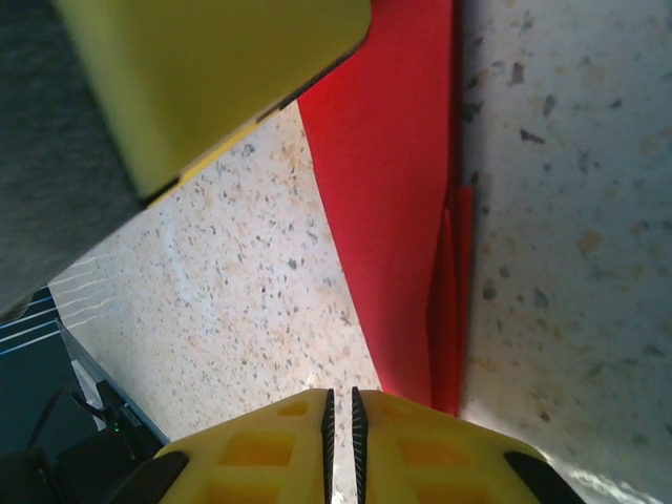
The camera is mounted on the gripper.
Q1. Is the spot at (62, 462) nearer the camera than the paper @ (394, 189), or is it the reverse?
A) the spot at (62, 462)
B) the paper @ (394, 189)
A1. B)

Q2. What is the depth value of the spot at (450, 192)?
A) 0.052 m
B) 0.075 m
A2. B)

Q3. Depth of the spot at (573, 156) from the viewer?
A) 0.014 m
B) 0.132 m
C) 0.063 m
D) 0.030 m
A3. C)

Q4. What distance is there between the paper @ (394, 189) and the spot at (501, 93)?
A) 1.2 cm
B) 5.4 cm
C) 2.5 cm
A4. C)

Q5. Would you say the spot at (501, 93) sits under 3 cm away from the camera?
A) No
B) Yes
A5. A)

